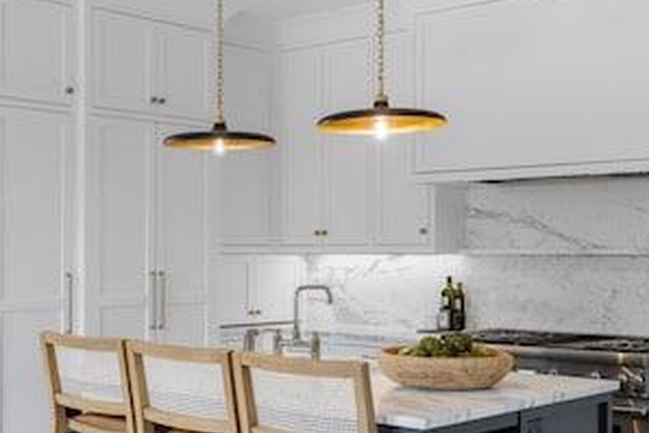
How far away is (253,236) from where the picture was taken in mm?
5844

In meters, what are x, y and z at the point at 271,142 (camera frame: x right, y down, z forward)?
(-0.20, -0.27, 3.75)

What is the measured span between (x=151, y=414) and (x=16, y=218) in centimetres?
171

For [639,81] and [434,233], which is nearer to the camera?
[639,81]

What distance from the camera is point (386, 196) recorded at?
5550 mm

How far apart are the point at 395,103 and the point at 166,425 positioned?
9.09ft

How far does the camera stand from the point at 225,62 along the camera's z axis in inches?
222

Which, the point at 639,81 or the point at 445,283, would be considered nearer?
the point at 639,81

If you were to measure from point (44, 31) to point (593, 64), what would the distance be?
250cm

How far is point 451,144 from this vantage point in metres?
5.10

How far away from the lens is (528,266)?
17.5ft

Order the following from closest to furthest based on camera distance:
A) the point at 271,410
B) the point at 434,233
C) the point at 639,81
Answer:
the point at 271,410 < the point at 639,81 < the point at 434,233

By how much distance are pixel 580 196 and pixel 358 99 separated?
1328mm

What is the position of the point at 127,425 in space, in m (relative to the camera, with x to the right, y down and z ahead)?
(-0.64, 0.68, 3.24)

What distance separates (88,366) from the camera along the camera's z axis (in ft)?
11.1

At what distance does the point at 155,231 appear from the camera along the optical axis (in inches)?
201

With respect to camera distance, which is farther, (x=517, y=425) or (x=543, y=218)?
(x=543, y=218)

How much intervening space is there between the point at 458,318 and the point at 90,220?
203 centimetres

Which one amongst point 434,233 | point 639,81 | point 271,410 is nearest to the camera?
point 271,410

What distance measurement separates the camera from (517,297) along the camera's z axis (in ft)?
17.6

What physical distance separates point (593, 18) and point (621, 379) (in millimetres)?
1605

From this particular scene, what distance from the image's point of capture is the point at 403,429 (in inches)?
103

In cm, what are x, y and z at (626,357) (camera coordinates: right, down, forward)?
(126, 59, 431)
